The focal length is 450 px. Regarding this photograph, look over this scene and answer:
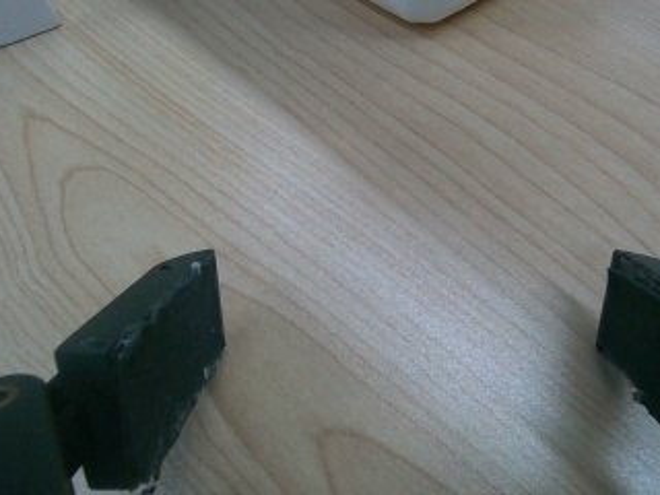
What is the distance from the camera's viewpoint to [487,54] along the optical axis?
14.1 cm

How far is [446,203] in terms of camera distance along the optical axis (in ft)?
0.380

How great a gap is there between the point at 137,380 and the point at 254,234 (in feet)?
0.190

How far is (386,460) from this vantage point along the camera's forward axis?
0.293 ft

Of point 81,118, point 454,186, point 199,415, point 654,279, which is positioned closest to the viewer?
point 654,279

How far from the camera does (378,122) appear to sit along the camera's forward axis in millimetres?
131

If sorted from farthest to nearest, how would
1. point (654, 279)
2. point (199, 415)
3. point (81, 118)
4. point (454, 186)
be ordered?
point (81, 118) > point (454, 186) > point (199, 415) > point (654, 279)

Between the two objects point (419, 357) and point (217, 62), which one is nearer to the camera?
point (419, 357)

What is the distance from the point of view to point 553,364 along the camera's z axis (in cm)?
9.4

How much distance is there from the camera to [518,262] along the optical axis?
10.6 cm

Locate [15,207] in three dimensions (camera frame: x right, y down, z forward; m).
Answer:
(-0.084, -0.011, 0.127)

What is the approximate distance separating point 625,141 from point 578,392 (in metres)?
0.075

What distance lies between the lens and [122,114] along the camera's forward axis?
14.1 centimetres

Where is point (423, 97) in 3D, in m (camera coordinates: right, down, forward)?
(0.029, -0.045, 0.134)

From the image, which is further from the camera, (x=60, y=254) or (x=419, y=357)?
(x=60, y=254)

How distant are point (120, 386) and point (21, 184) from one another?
0.098 metres

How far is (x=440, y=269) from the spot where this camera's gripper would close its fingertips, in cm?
0.9

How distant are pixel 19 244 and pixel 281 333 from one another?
7.3 cm

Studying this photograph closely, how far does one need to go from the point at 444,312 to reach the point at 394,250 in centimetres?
2.0

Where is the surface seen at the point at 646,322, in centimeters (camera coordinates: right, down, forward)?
(5.3, 1.3, 7.0)

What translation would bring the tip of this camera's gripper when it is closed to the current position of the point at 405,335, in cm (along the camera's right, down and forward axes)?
(-0.2, 1.3, -1.0)

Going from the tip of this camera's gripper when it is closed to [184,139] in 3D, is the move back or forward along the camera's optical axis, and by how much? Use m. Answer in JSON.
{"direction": "forward", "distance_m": 0.023}

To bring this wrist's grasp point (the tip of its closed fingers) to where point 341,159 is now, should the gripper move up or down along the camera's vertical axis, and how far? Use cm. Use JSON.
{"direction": "up", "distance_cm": 3.1}

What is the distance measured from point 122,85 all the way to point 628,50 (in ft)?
0.534

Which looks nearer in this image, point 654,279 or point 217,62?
point 654,279

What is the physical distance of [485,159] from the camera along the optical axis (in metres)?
0.121

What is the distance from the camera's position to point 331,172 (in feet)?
0.406
